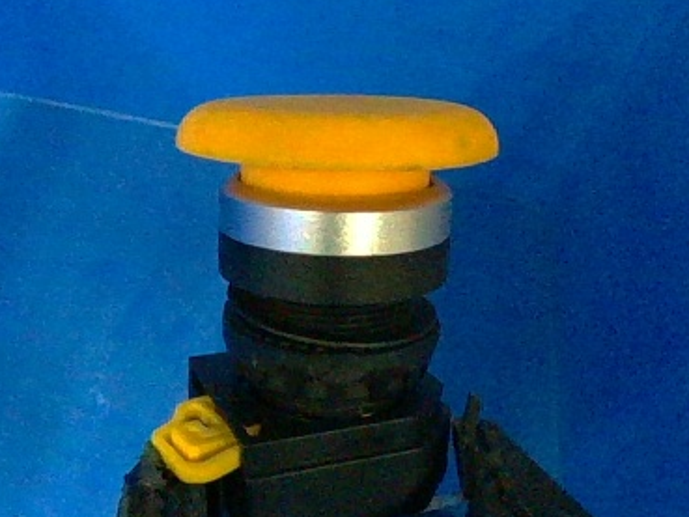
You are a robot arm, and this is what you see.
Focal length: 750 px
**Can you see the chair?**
No.

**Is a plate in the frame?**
No.

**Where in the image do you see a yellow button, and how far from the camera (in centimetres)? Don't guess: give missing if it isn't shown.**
335,153, 8.1 cm

